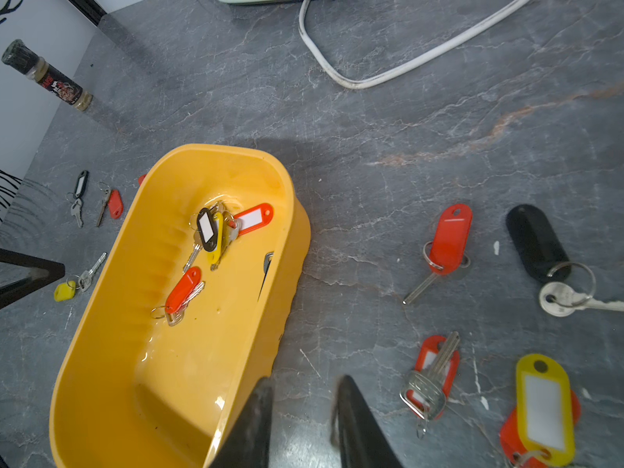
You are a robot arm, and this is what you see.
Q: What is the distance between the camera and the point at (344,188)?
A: Its depth is about 23.3 centimetres.
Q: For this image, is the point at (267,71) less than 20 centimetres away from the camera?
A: No.
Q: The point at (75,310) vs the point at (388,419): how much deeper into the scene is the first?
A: Close to 15.0 centimetres.
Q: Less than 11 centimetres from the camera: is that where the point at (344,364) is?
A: No.
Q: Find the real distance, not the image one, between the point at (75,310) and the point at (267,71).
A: Roughly 37.0 centimetres.
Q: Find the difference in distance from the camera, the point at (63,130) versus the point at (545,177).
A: Roughly 31.0 centimetres farther from the camera.
